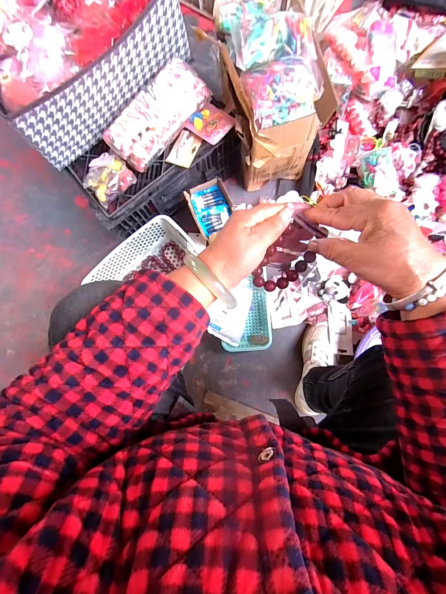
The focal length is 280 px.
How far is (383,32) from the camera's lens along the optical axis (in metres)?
0.734

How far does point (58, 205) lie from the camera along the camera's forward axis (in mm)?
837

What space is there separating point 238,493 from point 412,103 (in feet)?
3.445

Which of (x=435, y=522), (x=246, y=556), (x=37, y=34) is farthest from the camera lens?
(x=37, y=34)

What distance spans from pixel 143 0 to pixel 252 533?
30.32 inches

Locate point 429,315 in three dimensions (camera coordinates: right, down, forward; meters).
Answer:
(0.164, 0.014, 0.220)

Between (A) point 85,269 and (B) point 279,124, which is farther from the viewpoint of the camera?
(A) point 85,269

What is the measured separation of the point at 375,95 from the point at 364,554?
3.249 feet

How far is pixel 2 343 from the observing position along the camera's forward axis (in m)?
0.814

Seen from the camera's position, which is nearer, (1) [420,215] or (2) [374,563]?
(2) [374,563]

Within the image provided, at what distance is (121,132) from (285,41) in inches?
13.70

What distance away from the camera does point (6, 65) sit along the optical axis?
0.504 meters

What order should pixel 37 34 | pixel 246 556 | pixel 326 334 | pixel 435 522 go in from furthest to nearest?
pixel 326 334, pixel 37 34, pixel 435 522, pixel 246 556

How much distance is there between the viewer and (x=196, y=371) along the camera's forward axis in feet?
2.512

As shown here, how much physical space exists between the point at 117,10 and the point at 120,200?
12.97 inches

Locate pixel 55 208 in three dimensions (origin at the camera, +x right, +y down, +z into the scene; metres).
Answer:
(-0.507, -0.267, 0.839)

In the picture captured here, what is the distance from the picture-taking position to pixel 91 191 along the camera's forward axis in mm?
624

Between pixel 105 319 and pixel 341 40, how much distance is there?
952 mm

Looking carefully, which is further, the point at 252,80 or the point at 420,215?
the point at 420,215

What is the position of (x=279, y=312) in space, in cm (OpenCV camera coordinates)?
(14.8, 4.0, 73.2)

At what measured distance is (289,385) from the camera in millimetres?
746

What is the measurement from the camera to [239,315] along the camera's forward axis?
72.5cm

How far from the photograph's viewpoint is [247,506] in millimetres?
177
